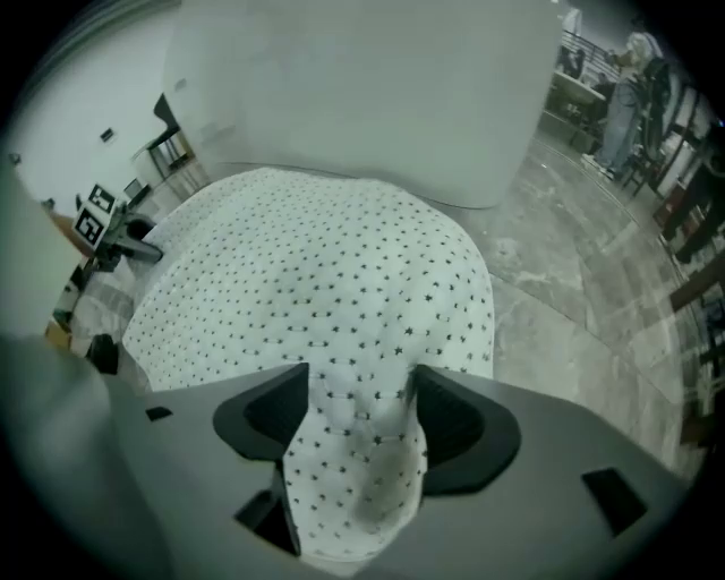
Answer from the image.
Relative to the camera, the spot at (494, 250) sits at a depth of 16 centimetres.
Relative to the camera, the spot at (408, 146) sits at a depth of 17 centimetres.
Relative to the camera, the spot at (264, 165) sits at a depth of 35 centimetres.
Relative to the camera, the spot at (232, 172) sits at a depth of 38 centimetres.
